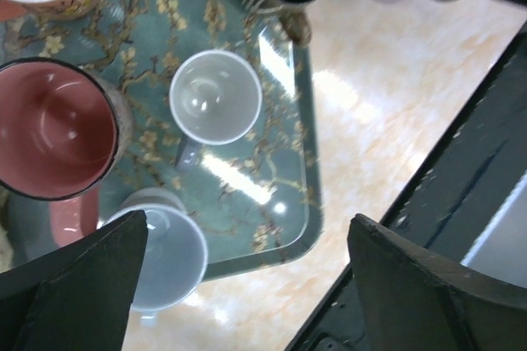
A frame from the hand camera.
(1) If I drag the grey cup located at (216, 97) straight away from the pink mug located at (43, 129), which way does it move in the image, right or left?
Solution: right
(2) If the right half of the photo were blacked out, could you still see the pink mug located at (43, 129)?
Solution: yes
(3) Gripper's trailing side when heading for the pale blue cup located at (171, 257), camera view: left or right?
Solution: right
(4) Should someone who says the pale blue cup located at (171, 257) appears left of the gripper in the wrist camera view be corrected?
Solution: no
